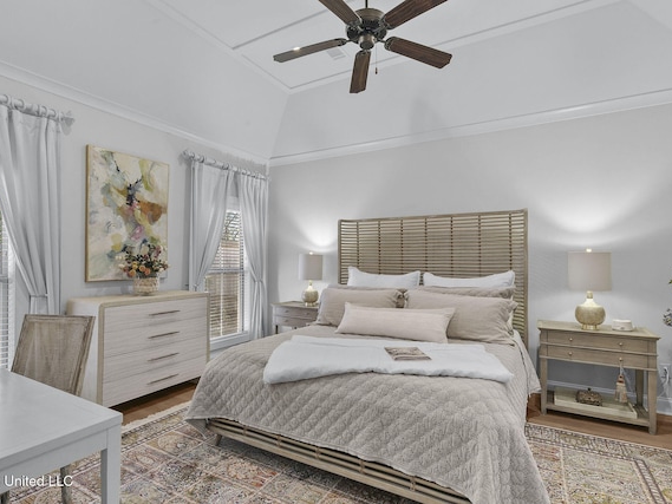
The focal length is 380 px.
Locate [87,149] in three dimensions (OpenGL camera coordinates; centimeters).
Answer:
(-209, 87, -324)

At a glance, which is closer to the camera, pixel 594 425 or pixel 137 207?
pixel 594 425

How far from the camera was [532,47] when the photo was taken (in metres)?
3.10

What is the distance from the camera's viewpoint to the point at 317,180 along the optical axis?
4.86m

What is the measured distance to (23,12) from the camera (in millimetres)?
2587

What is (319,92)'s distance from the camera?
4.24 meters

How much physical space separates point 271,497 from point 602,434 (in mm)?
2384

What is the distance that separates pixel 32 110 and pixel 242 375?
8.28 ft

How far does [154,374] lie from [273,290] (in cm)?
208

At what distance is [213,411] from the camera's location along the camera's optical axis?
2457 mm

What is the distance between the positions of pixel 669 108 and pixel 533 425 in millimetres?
2821

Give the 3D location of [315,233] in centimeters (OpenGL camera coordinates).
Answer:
(-26, 25, -488)

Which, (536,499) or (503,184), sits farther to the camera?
(503,184)

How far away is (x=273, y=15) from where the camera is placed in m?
2.99

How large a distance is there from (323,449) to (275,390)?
41 cm

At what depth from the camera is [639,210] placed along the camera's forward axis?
10.2 feet

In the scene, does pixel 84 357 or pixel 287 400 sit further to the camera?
pixel 287 400

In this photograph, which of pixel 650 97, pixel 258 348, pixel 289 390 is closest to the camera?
pixel 289 390

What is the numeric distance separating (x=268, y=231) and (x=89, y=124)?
242cm

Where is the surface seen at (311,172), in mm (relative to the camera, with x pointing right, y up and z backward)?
(-319, 1031, -4899)

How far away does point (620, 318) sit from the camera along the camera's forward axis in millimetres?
3189

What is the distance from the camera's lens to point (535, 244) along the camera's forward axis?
3529 millimetres

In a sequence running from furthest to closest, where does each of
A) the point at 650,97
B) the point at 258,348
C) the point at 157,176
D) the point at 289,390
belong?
the point at 157,176 > the point at 650,97 > the point at 258,348 > the point at 289,390
